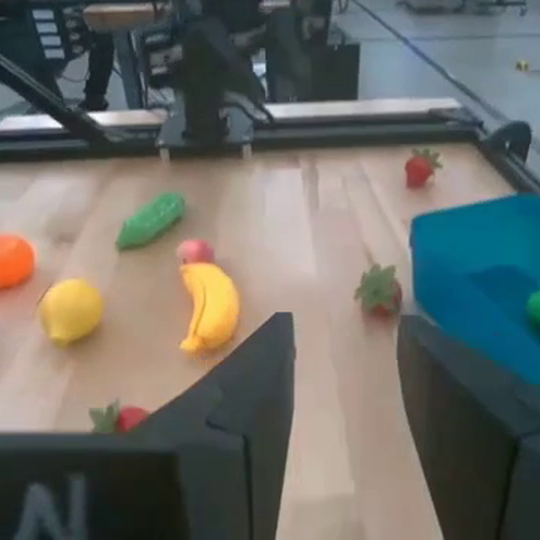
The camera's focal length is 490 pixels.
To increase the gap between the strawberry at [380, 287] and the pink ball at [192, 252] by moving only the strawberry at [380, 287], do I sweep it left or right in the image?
right
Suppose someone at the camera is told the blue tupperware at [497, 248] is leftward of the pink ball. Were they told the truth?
no
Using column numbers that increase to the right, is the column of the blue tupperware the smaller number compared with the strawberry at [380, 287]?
no
